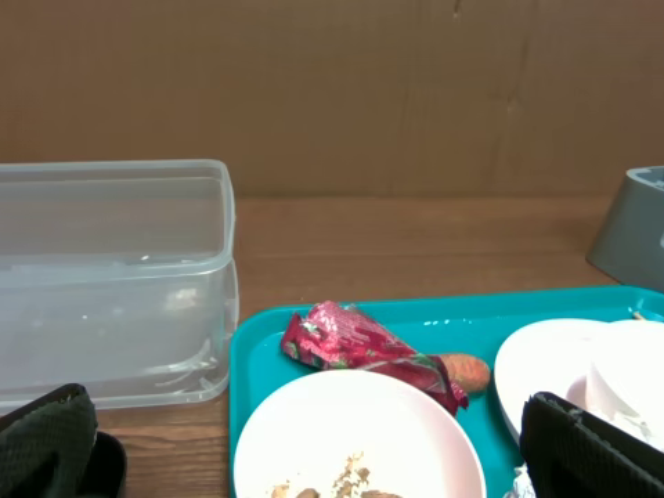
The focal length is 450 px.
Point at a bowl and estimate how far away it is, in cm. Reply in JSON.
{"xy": [353, 441], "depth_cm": 26.1}
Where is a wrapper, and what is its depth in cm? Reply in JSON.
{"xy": [353, 340], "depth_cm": 32.1}
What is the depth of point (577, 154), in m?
0.632
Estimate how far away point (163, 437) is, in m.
0.280
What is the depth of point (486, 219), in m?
0.581
